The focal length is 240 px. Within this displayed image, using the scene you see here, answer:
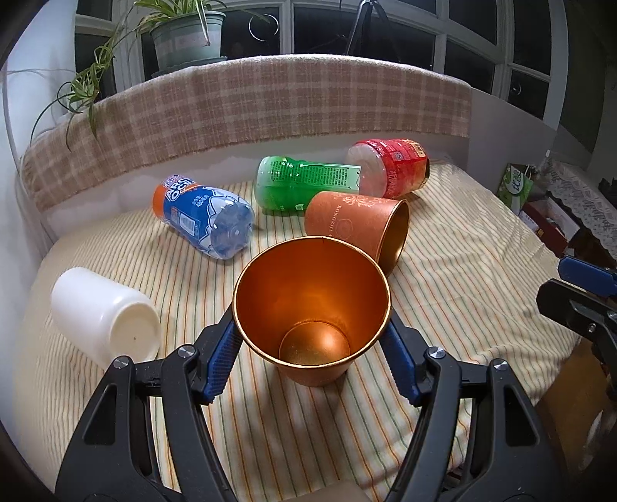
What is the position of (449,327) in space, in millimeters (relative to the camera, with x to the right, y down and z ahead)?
(123, 73, 173)

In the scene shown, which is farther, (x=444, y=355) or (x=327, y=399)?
(x=327, y=399)

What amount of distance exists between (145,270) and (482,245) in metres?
0.406

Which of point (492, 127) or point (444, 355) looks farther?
point (492, 127)

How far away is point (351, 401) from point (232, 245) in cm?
17.1

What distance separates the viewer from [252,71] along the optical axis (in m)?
0.259

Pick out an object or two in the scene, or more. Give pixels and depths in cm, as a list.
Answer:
- orange cup (312, 309): 15.8 cm

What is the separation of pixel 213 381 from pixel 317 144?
36.6 centimetres

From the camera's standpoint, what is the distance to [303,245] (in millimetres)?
132

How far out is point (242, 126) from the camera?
310mm

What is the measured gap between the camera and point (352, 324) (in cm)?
14.4

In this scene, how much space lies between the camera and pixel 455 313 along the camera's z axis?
18.2cm

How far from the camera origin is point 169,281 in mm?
212

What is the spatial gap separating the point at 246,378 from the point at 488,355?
0.197 m

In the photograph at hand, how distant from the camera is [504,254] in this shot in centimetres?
22.9

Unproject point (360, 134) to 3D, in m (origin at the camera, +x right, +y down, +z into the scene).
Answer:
(0.089, -0.189, 0.371)

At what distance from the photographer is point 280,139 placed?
1.127ft
